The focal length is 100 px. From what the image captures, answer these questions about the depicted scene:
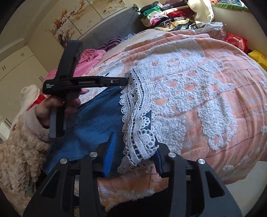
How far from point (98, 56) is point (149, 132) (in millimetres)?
1347

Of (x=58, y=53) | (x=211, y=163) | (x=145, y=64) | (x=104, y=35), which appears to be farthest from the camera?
(x=58, y=53)

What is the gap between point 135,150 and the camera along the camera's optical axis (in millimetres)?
98

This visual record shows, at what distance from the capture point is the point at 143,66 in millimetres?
272

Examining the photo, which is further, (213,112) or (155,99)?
(155,99)

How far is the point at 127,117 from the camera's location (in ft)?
0.537

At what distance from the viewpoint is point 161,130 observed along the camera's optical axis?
13.1cm

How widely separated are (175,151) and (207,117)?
0.059m

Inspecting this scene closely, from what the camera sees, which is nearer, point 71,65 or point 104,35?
point 71,65

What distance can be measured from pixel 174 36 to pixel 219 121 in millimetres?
403

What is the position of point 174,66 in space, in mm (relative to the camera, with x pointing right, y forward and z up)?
(98, 213, 102)

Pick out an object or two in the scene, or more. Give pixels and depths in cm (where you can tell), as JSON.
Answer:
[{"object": "grey headboard", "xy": [107, 28], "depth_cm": 154.3}, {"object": "lace hem", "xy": [138, 117]}, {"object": "pants", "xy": [93, 123], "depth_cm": 21.2}]

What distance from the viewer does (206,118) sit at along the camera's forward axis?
0.104m

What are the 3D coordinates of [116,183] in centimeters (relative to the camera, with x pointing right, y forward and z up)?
(-2.4, 12.7, -11.5)

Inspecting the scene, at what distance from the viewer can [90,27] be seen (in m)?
1.583

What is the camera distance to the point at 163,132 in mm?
128

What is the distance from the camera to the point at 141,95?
6.72 inches

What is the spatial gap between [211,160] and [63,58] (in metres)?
0.273
